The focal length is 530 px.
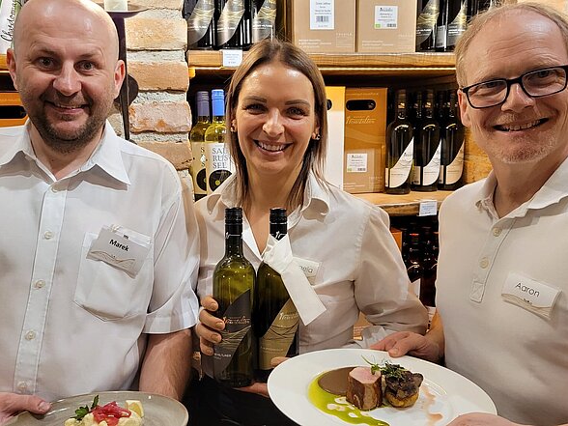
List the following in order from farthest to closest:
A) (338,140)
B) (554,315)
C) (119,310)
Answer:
(338,140), (119,310), (554,315)

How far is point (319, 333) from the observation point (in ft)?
4.48

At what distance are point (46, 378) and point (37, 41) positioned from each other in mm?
788

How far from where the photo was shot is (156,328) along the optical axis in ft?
4.41

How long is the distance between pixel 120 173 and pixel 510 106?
3.00ft

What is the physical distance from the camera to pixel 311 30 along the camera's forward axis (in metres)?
1.96

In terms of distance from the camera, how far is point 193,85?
2247 millimetres

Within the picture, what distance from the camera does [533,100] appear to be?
1.08 meters

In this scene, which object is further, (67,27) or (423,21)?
(423,21)

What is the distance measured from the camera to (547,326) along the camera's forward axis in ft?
3.45

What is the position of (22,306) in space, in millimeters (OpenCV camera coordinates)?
(-616, 221, 1228)

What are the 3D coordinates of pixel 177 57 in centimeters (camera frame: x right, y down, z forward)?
(-37, -53, 181)

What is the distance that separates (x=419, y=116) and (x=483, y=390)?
58.0 inches

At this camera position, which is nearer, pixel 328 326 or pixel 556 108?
pixel 556 108

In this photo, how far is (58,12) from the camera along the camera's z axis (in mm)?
1206

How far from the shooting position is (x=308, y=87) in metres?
1.36

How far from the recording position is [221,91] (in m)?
1.81

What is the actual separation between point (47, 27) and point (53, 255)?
529 millimetres

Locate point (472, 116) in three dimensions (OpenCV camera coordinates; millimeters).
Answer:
(419, -214, 1186)

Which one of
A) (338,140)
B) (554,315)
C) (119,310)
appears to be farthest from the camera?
(338,140)

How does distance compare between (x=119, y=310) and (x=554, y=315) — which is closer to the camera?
(x=554, y=315)

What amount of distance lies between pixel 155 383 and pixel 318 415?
1.64ft

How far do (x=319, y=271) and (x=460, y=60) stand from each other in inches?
24.2
